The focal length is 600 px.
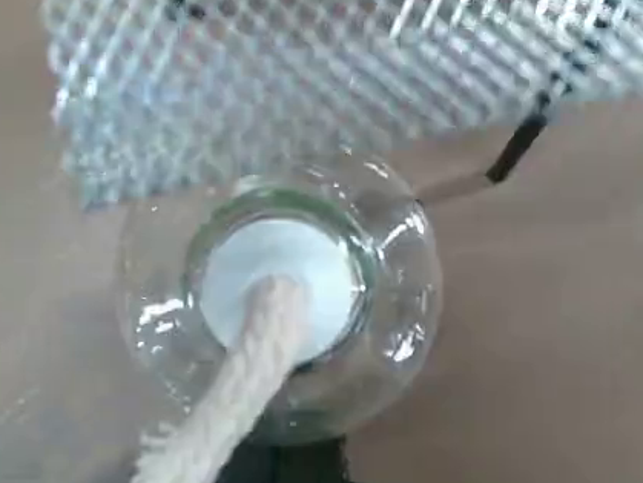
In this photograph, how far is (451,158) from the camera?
0.19 meters

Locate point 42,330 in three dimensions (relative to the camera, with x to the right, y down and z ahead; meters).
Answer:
(-0.086, 0.028, 0.181)

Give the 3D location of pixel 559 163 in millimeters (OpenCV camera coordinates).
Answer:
(77, -25, 193)

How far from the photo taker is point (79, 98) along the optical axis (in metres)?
0.06

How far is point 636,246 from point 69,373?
7.28 inches

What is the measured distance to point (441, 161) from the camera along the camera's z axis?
0.627ft

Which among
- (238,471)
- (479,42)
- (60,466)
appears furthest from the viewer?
(60,466)

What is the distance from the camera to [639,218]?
0.19 m

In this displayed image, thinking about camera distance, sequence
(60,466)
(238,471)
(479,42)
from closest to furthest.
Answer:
(479,42)
(238,471)
(60,466)

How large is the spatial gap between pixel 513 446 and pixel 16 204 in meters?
0.17

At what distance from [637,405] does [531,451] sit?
38 mm

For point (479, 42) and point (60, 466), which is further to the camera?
point (60, 466)

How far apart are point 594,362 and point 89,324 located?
161 mm

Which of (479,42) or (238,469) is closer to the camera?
(479,42)

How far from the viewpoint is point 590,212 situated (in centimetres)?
19.3

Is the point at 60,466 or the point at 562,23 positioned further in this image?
the point at 60,466

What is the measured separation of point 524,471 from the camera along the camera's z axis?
0.614 ft

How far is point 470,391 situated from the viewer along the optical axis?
188mm

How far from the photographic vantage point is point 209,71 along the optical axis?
0.06 metres

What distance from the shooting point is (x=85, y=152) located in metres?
0.06

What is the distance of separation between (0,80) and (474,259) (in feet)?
0.52

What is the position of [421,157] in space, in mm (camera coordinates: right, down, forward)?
(32, -27, 191)

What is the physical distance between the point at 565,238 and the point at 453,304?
0.04 m
